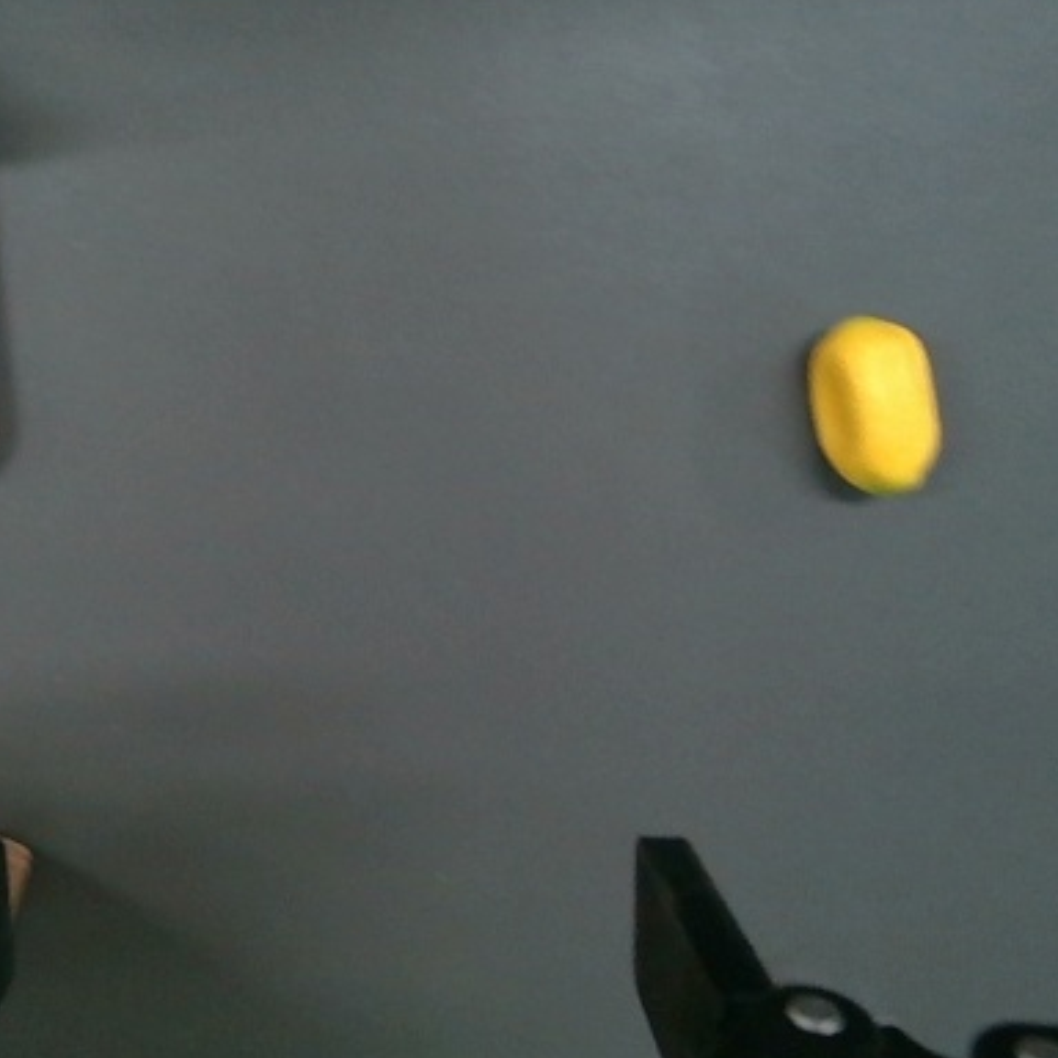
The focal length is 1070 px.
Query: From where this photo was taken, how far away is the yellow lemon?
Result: 48 cm
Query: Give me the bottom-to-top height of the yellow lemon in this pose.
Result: 5 cm
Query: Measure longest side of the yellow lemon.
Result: 8 cm
